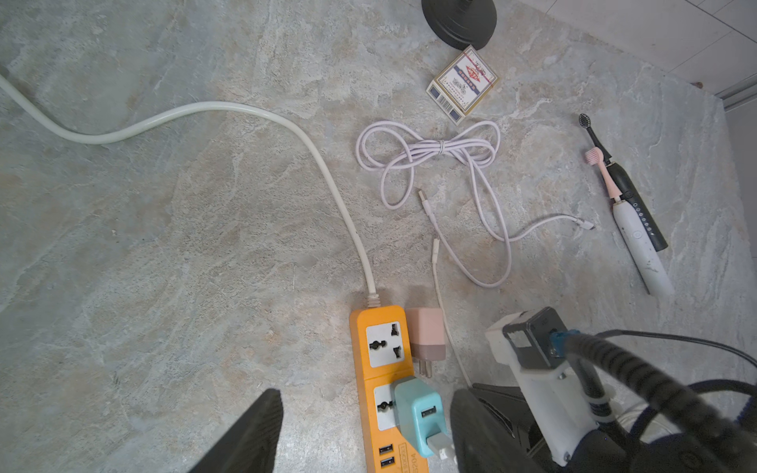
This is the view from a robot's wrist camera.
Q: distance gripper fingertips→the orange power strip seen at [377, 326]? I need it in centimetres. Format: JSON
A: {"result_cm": 14.6}
